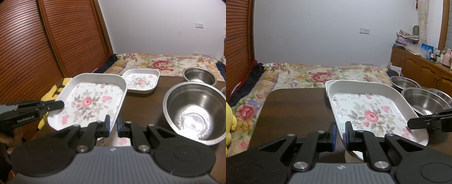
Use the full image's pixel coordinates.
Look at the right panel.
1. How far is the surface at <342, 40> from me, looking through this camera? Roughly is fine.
2.0 m
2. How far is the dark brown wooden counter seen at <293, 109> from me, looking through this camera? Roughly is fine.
0.3 m
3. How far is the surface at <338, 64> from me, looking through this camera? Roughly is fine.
2.2 m
